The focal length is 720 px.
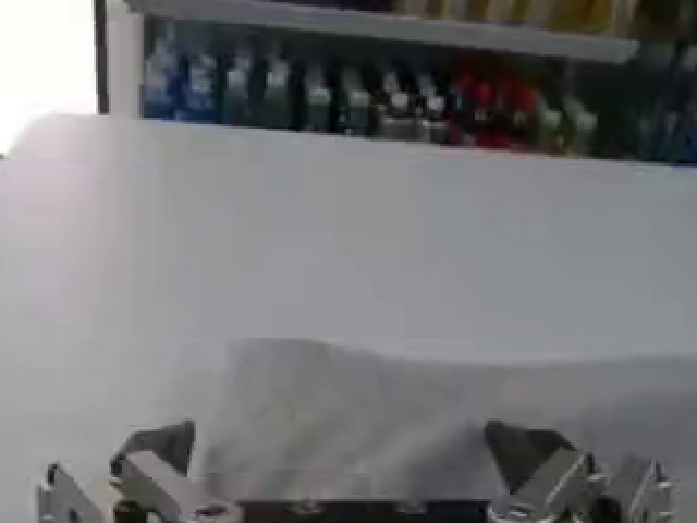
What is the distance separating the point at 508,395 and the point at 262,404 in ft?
0.343

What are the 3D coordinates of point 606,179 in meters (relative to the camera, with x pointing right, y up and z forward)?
(0.188, 0.060, 0.539)

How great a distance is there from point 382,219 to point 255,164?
100 mm

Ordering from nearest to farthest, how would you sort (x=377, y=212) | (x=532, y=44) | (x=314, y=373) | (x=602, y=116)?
(x=314, y=373)
(x=377, y=212)
(x=532, y=44)
(x=602, y=116)

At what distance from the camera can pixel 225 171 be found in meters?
0.469

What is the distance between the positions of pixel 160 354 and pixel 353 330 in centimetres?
9.0

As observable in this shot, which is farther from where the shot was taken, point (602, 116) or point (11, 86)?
point (11, 86)

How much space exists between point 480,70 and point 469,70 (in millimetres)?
26

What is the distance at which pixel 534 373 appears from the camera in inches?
12.74

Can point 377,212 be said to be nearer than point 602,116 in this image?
Yes

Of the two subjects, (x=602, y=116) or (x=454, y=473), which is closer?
(x=454, y=473)

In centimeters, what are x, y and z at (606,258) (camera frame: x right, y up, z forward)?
(15.2, 0.2, 43.7)

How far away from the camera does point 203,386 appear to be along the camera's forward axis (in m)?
0.293

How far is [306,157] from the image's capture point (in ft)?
1.649

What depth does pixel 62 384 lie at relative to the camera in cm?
28.1

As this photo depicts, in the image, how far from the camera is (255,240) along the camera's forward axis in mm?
398

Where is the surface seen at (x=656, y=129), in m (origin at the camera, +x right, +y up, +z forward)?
(0.529, 0.228, 1.272)

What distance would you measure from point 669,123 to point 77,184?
44.46 inches

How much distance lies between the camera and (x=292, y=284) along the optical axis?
1.205 ft

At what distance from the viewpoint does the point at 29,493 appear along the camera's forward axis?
235 millimetres

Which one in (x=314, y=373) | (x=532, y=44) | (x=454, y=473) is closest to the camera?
(x=454, y=473)

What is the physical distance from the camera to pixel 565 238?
45.2cm

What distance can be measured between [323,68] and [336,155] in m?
0.975
